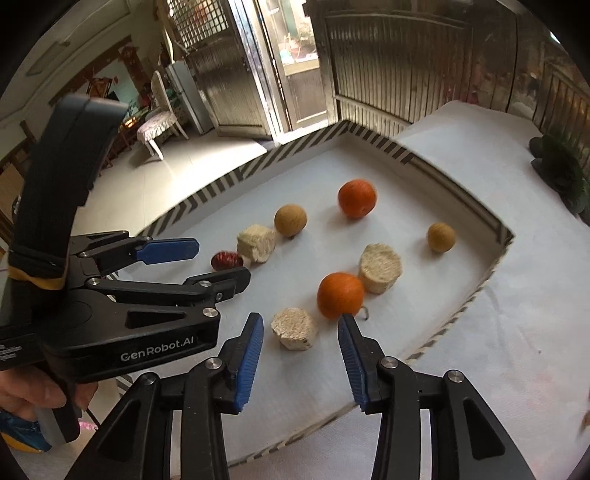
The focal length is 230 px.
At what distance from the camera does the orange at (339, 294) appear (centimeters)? 13.3 centimetres
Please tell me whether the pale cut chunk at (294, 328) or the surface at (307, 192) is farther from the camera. the surface at (307, 192)
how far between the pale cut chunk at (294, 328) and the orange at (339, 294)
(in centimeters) 3.6 centimetres
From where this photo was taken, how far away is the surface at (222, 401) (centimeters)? 6.3 centimetres
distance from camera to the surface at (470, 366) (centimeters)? 11.5 centimetres
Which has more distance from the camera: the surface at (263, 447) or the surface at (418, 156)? the surface at (418, 156)
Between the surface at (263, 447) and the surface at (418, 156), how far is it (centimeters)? 27.4 centimetres
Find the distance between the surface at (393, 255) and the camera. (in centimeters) 15.0 centimetres
